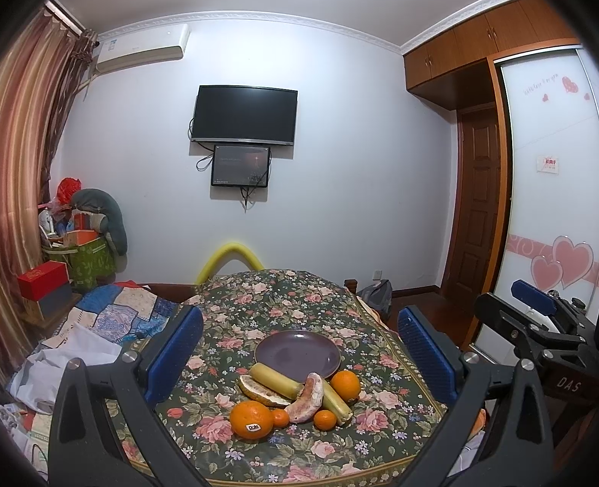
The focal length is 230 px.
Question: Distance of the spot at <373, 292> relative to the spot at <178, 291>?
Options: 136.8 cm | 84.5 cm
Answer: 136.8 cm

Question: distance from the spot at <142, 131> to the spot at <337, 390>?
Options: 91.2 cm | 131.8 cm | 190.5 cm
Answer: 190.5 cm

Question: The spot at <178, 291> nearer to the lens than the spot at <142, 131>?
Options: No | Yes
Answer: Yes

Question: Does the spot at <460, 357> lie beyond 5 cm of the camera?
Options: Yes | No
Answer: Yes

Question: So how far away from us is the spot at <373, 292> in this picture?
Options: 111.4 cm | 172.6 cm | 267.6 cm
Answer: 172.6 cm

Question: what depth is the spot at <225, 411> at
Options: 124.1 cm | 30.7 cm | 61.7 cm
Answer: 30.7 cm

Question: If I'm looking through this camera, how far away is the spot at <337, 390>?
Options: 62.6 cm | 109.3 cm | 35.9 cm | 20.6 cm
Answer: 35.9 cm

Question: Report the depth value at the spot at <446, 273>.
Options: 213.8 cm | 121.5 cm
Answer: 213.8 cm

